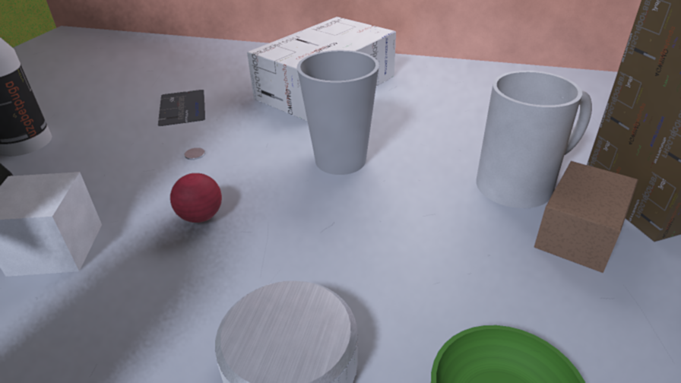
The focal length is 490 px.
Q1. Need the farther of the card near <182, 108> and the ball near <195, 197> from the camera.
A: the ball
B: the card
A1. B: the card

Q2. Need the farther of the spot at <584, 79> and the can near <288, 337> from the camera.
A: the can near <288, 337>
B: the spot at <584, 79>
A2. B: the spot at <584, 79>

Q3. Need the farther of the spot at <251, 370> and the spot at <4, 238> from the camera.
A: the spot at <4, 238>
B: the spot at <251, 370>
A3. A: the spot at <4, 238>

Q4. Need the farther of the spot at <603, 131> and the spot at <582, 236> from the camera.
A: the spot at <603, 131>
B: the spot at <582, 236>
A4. A: the spot at <603, 131>

